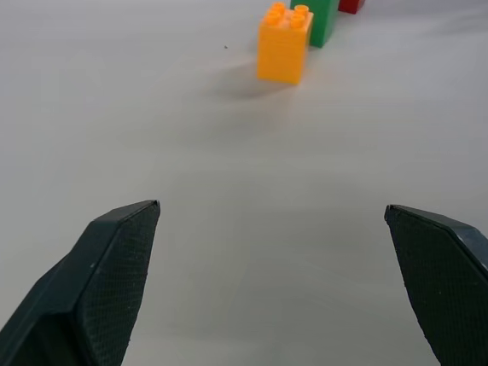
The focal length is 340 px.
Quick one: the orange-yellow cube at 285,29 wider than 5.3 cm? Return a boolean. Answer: false
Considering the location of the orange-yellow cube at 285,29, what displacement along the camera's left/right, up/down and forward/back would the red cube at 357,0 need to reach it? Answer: 7.6 cm to the left, 7.0 cm down and 8.7 cm back
